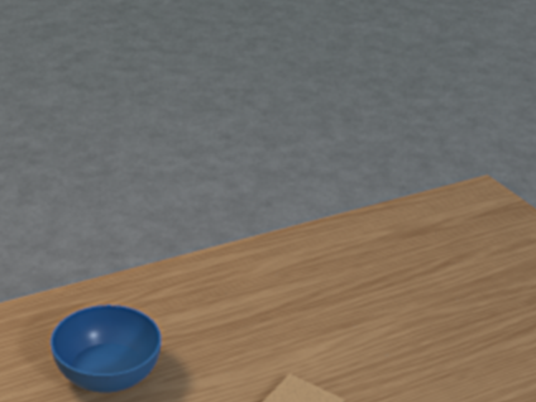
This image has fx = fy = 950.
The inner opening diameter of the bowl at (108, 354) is 11.4 cm.
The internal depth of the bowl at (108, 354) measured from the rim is 4.0 cm.
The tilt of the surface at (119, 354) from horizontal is 1°.
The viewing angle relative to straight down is 59°.
